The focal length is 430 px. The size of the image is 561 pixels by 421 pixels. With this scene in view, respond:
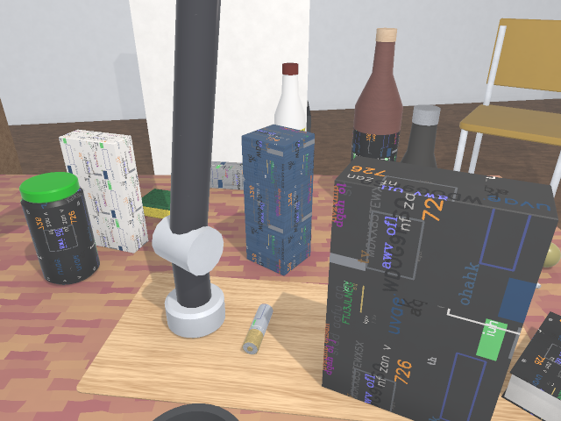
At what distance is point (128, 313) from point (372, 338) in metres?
0.308

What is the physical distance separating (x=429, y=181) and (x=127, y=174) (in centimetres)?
43.4

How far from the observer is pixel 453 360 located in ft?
1.152

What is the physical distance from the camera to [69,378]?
445mm

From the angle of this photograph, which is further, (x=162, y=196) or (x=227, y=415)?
(x=162, y=196)

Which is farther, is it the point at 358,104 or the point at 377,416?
the point at 358,104

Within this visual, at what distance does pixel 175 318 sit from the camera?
48.0 cm

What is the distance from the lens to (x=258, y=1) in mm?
2021

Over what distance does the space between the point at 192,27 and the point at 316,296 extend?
1.143ft

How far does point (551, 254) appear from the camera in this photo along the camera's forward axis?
0.596 m

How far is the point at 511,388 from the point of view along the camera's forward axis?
412 mm

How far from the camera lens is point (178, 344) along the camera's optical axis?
48.5cm

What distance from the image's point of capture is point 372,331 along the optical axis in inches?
14.75

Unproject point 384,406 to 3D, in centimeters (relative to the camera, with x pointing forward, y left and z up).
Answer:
(40.7, -9.8, -18.5)

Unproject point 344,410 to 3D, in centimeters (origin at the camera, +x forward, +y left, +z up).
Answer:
(40.9, -6.1, -18.9)

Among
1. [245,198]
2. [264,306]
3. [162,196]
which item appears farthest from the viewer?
[162,196]

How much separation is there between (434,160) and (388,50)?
0.700 feet

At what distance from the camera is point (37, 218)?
53.0 cm

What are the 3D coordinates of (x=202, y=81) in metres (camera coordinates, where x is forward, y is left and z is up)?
(0.397, 0.072, 0.119)

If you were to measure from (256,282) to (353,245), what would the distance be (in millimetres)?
265

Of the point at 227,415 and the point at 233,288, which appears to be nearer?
the point at 227,415

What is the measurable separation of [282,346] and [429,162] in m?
0.276

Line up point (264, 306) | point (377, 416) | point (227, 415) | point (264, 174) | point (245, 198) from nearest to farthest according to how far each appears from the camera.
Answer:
1. point (227, 415)
2. point (377, 416)
3. point (264, 306)
4. point (264, 174)
5. point (245, 198)
